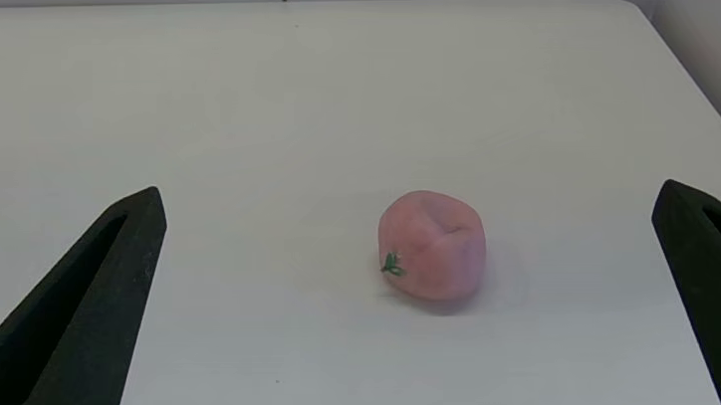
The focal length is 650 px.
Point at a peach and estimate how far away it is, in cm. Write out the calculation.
Position in the image: (431, 245)
Edge pixels: (432, 191), (432, 303)
Span in the image = 303 - 191 = 112 px
True span ~ 6.5 cm
Distance = focal length * true span / span in the image = 650 * 6.5 / 112 = 37.7 cm
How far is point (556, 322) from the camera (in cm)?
36.3
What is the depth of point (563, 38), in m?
0.600
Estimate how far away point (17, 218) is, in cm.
43.7
